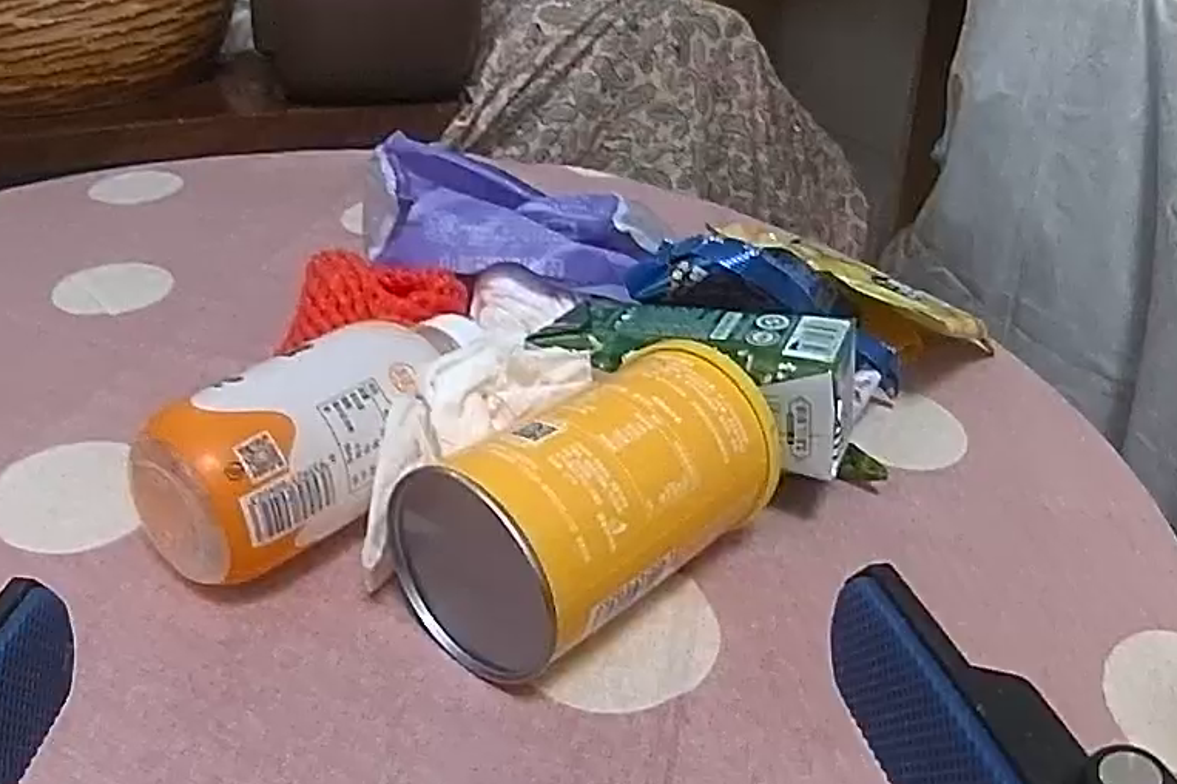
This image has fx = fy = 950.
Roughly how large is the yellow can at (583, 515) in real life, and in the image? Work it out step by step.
True span ≈ 12.8 cm
Endpoints: (413, 606), (772, 415)
Apparent span = sqrt((772 - 413)^2 + (606 - 415)^2) = 407 px
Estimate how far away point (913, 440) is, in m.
0.38
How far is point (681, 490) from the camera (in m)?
0.27
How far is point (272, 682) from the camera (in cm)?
25.8
